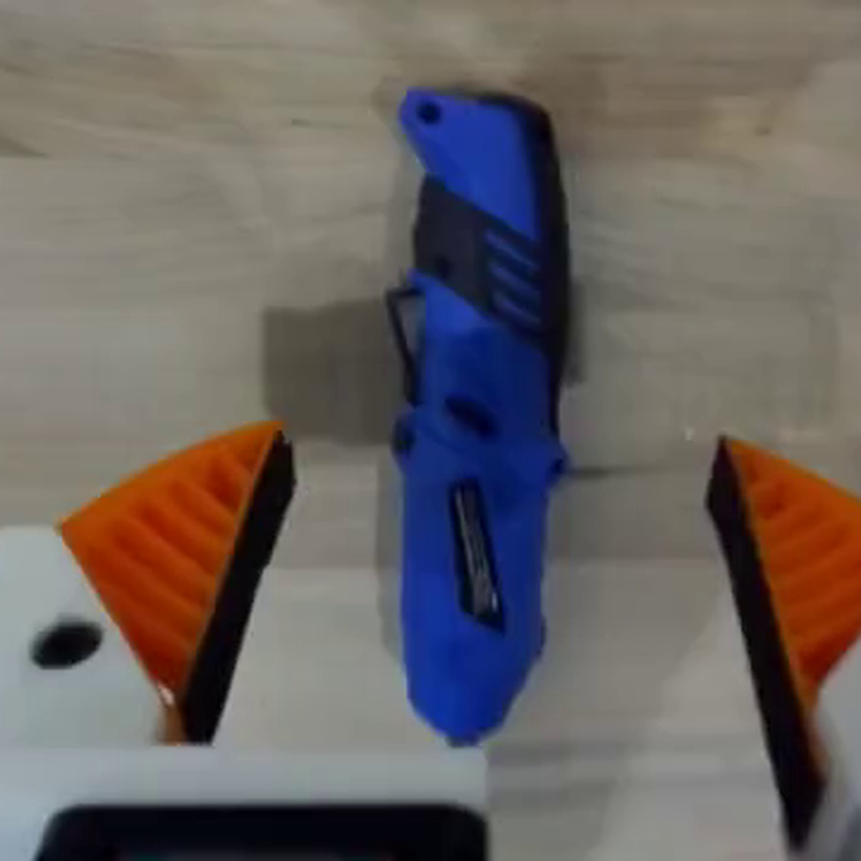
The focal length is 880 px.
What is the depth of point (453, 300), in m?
0.258
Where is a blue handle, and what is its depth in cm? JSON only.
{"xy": [489, 283], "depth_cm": 25.6}
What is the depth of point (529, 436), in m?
0.266
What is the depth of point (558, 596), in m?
0.322
